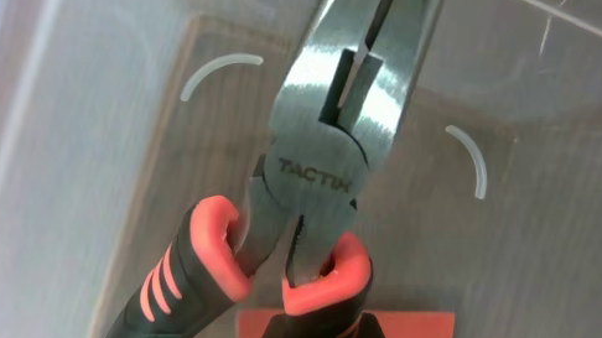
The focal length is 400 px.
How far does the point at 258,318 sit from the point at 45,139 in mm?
117

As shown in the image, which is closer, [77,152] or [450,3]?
[77,152]

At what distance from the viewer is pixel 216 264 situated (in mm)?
79

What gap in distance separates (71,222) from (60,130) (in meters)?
0.04

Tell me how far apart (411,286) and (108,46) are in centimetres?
17.5

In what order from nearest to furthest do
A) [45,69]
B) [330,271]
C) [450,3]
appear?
[330,271] → [45,69] → [450,3]

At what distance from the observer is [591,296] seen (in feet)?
0.68

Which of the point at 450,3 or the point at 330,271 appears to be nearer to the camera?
the point at 330,271

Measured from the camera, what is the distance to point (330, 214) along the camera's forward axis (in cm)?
7.8

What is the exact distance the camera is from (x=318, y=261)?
0.270ft

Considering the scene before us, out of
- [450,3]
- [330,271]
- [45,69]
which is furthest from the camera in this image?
[450,3]

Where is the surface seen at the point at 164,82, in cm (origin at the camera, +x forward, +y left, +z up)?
(17.7, 5.9, 3.7)

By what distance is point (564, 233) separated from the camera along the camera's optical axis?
0.20 metres

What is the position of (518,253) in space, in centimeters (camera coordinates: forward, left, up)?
(20.1, -11.2, -4.3)

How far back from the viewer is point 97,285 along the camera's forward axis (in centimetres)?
17.4

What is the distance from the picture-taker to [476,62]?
19.5 cm

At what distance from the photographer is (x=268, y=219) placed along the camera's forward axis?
79 mm

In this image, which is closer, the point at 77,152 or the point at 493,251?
the point at 77,152

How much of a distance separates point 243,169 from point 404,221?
0.08 metres

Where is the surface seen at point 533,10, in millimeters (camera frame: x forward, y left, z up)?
(199, -116, 79)

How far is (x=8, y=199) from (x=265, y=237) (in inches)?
5.70

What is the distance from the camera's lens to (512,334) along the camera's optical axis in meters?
0.20

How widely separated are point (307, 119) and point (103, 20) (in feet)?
0.47
